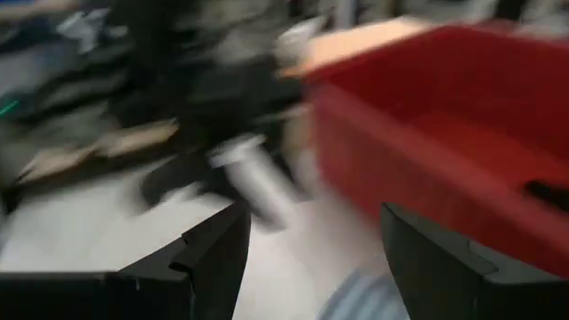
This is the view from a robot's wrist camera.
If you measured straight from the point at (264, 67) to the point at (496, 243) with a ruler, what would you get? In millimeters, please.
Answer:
Somewhere around 260 mm.
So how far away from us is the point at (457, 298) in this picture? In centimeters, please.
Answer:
I'd say 6.5 cm.
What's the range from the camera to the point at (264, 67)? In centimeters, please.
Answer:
About 28.0 cm from the camera.
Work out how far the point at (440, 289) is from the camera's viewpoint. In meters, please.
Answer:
It's roughly 0.071 m from the lens.
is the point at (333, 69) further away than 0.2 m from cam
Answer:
Yep.
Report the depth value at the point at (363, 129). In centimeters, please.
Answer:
Looks like 35.7 cm.
